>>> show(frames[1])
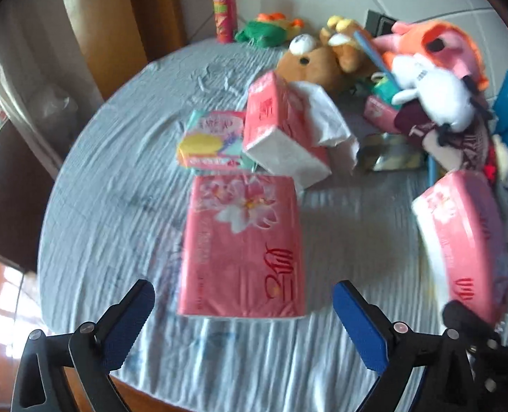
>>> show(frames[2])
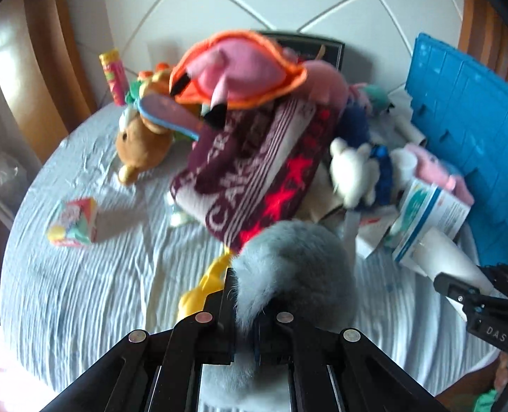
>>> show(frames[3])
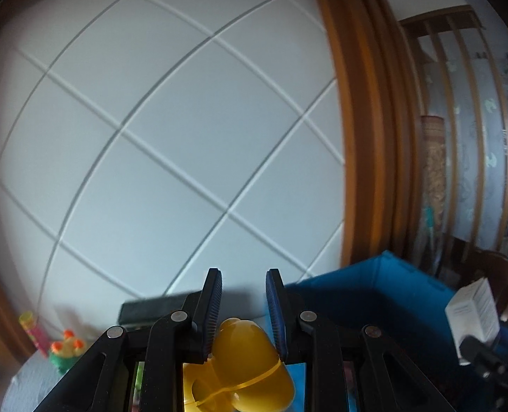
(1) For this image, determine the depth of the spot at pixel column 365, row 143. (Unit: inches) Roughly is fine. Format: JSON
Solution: {"value_in": 27}
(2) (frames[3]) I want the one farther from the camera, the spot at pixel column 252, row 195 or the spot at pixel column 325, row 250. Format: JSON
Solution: {"value": "spot at pixel column 325, row 250"}
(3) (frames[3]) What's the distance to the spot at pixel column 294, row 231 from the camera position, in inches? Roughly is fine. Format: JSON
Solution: {"value_in": 30}
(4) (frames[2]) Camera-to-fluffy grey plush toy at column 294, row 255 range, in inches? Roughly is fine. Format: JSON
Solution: {"value_in": 4}
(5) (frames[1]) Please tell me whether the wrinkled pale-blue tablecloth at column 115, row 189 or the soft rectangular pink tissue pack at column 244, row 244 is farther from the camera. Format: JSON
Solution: {"value": "wrinkled pale-blue tablecloth"}
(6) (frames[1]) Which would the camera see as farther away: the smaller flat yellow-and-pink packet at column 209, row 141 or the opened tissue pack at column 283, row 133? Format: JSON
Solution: {"value": "smaller flat yellow-and-pink packet"}
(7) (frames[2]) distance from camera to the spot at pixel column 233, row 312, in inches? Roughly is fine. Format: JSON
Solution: {"value_in": 3}
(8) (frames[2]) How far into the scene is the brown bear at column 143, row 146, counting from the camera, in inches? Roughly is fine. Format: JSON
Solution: {"value_in": 12}
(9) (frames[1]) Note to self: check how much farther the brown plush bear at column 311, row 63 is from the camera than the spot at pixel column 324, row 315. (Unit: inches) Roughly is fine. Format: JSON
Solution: {"value_in": 3}
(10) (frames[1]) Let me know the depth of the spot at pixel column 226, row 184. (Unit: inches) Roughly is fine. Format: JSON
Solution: {"value_in": 7}
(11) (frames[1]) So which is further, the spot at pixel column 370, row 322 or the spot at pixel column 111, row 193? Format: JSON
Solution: {"value": "spot at pixel column 111, row 193"}
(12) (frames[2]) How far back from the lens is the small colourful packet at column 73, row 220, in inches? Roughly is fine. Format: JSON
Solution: {"value_in": 9}
